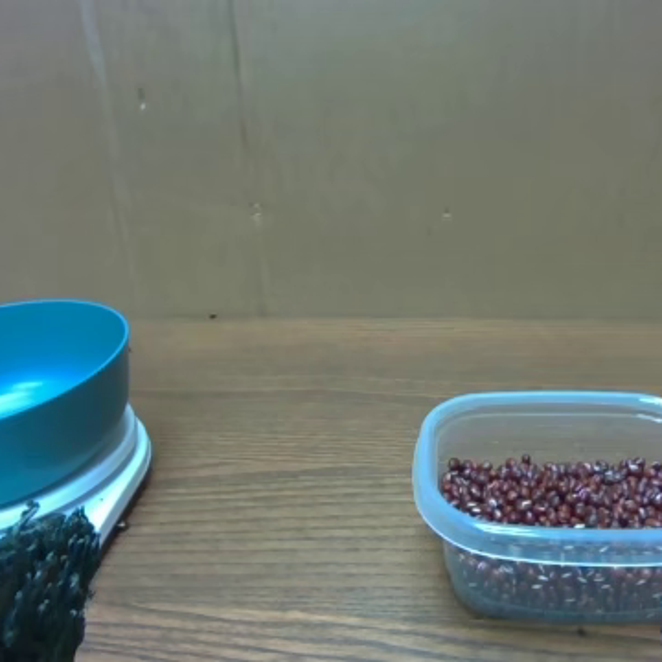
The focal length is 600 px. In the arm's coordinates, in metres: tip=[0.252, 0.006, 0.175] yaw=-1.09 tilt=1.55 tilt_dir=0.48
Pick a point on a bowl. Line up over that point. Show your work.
Bowl: pixel (0, 429)
Going straight down, the gripper lands: below the picture
Gap right in the picture ≈ -0.193 m
Gap up in the picture ≈ 0.168 m
Picture right, in the arm's axes = (cos(yaw), sin(yaw)) = (cos(-1.09), sin(-1.09)) = (0.462, -0.887)
Picture up, in the arm's axes = (-sin(yaw), cos(yaw)) = (0.887, 0.462)
Move = gap right * picture right + gap up * picture up = -0.193 * (0.462, -0.887) + 0.168 * (0.887, 0.462) = (0.060, 0.249) m
Target = tip + move = (0.252, 0.006) + (0.060, 0.249) = (0.312, 0.255) m
Length of the move = sqrt(0.060^2 + 0.249^2) = 0.256 m
Lined up to begin with (within 0.02 m)? 0.256 >= 0.02, so no
